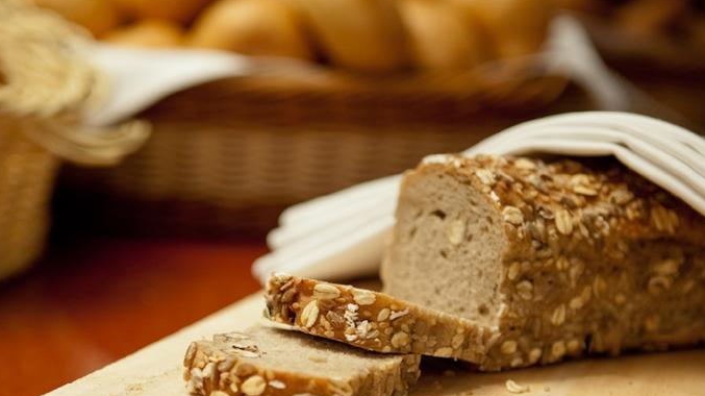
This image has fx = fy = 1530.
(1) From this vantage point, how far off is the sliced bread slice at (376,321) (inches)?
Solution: about 24.3 inches
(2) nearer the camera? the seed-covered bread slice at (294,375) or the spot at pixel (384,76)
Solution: the seed-covered bread slice at (294,375)
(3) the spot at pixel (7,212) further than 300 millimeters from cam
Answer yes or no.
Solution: yes
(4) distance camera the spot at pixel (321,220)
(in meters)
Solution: about 0.757 meters
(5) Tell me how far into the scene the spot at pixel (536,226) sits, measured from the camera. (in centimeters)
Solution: about 64.9 centimeters
